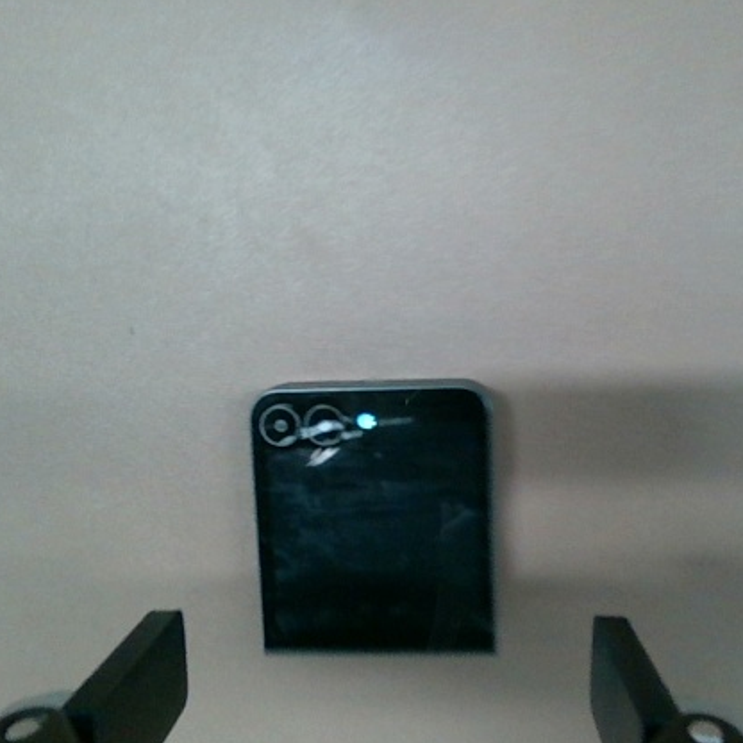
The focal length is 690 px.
Quick check: the small glossy black phone at pixel (370, 468) wider than 38mm? True or false?
true

How far into the scene is the small glossy black phone at pixel (370, 468), counting from the camera?
~199mm

